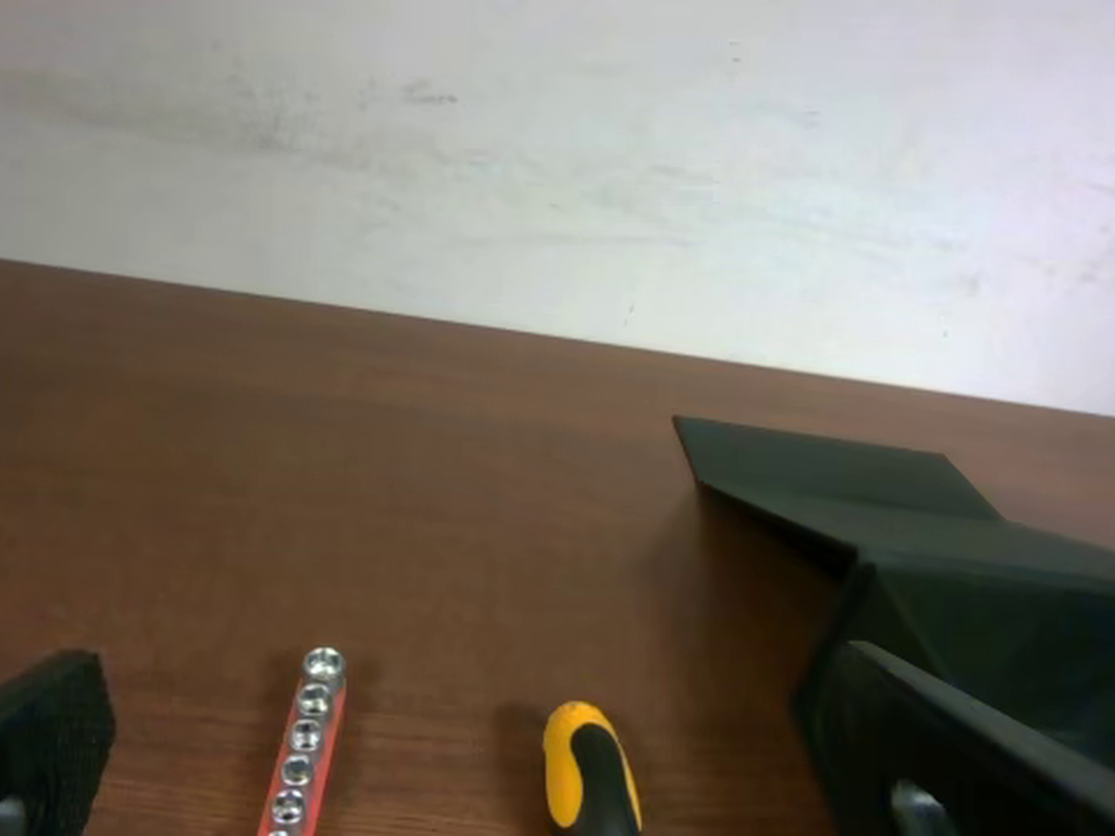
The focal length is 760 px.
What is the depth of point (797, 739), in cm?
30.9
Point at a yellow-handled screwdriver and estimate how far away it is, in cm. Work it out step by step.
Position in the image: (591, 779)
Edges: (548, 771), (629, 767)
Size in the image = √((629 - 548)² + (771 - 767)²) = 81 px
True size ≈ 2.7 cm
Distance from the camera = focal length · true size / size in the image = 760 · 2.7 / 81 = 25.3 cm
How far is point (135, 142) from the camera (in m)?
0.559
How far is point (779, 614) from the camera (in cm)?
37.5
